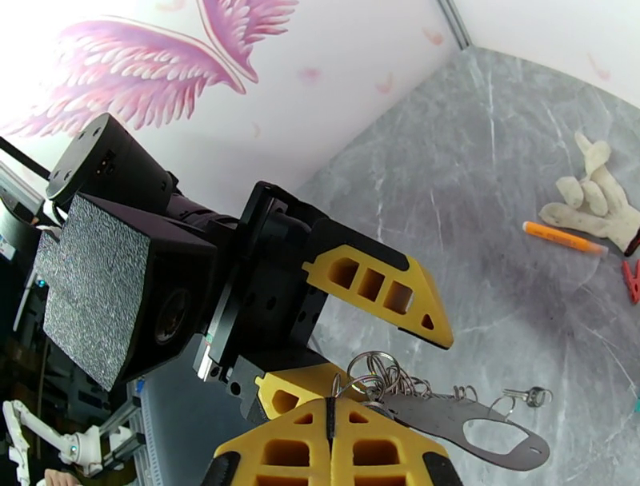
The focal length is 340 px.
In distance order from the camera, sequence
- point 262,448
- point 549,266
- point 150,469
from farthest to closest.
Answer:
point 150,469
point 549,266
point 262,448

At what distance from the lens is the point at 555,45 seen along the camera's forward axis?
1.498ft

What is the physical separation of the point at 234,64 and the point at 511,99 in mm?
556

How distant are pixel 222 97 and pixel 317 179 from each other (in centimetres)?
27.2

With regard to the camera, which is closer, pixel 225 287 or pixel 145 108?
pixel 225 287

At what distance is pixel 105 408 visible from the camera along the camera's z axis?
2.092 m

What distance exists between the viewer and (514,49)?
0.583m

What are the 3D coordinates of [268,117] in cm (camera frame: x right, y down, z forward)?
(-13.0, -27.4, 68.5)

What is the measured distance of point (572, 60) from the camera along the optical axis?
441mm

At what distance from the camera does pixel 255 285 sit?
0.138 meters

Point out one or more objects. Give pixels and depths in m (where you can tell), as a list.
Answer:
- keys (530, 394): 0.296 m
- keyring (472, 428)

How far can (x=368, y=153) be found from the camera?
0.678 meters

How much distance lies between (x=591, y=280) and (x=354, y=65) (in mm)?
647

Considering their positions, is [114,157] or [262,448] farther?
[114,157]

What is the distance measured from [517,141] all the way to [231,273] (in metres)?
0.528

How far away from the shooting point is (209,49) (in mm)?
554

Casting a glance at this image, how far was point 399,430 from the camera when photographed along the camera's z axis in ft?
0.233

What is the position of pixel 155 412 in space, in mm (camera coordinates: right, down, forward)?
(-399, 385, 624)
